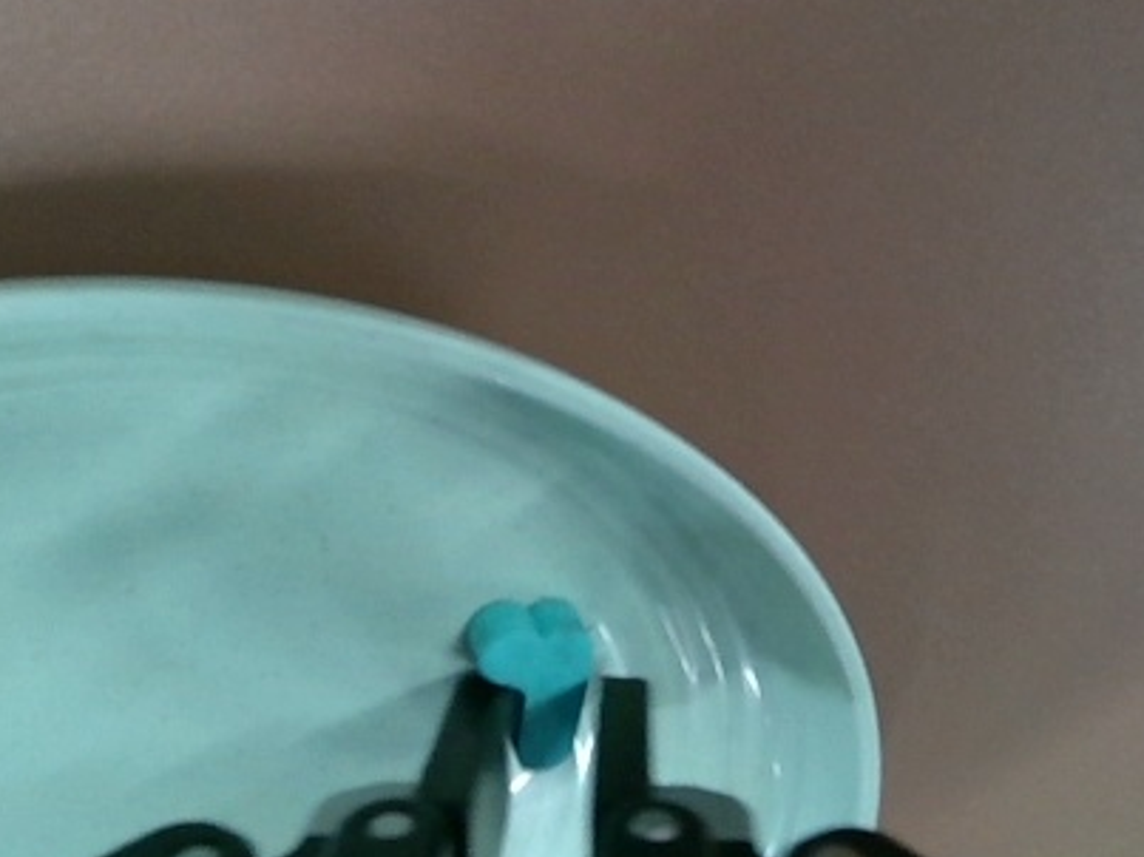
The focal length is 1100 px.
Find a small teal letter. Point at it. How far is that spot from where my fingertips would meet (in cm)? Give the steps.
Where the fingertips would meet: pixel (559, 747), depth: about 16.4 cm
Small teal letter: pixel (532, 665), depth: about 14.2 cm
Ahead = object depth - fingertip depth = 14.2 - 16.4 = -2.2 cm
Right of the fingertips: about -0.2 cm
Down from the fingertips: about -1.9 cm
Total distance = sqrt(ahead^2 + right^2 + down^2) = sqrt((-2.2)^2 + (-0.2)^2 + (-1.9)^2) = 2.9 cm
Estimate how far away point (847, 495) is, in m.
0.157
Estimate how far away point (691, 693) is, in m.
0.157
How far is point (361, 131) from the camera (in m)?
0.118
